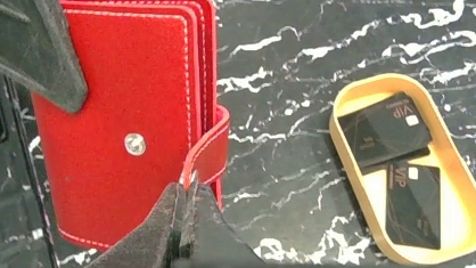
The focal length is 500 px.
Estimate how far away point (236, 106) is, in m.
0.554
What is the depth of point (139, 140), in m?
0.183
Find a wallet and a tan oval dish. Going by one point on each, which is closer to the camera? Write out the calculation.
Wallet: at (142, 140), depth ≈ 18.3 cm
Tan oval dish: at (465, 210), depth ≈ 48.2 cm
Comparison: 18.3 < 48.2
Closer: wallet
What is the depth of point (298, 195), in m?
0.509
